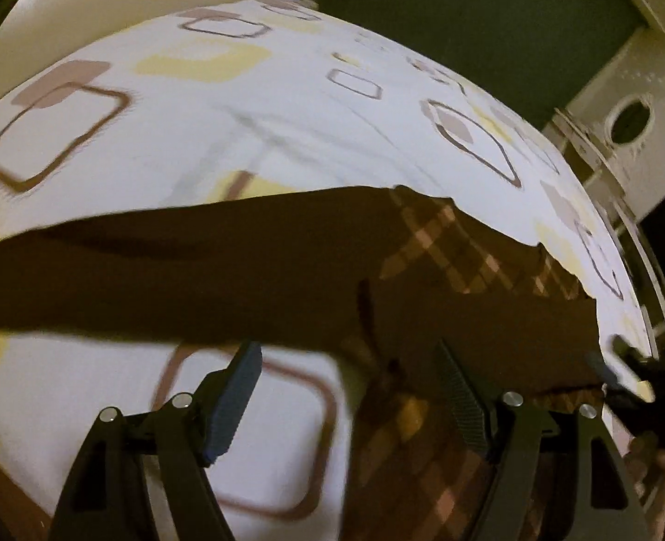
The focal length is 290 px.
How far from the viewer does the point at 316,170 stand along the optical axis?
273 mm

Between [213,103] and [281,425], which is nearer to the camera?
[281,425]

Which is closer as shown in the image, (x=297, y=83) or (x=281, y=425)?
(x=281, y=425)

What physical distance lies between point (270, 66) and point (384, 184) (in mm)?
326

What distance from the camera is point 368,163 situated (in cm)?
31.1

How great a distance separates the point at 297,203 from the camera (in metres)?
0.231

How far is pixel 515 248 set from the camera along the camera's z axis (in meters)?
0.322

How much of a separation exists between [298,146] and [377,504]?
0.324m

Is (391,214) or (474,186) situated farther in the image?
(474,186)

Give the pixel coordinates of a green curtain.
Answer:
(460, 27)

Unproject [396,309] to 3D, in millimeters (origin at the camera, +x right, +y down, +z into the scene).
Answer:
(47, 29, 205)

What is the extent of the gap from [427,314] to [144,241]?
217 millimetres

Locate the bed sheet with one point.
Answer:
(261, 110)

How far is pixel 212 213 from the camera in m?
0.199

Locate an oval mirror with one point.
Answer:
(629,117)

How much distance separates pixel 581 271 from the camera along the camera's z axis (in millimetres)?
412

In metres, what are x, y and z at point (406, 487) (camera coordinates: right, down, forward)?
(0.045, 0.138, 0.137)

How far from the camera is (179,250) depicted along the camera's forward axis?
17.3 centimetres

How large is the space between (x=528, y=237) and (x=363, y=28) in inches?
51.50

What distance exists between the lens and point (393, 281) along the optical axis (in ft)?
0.719
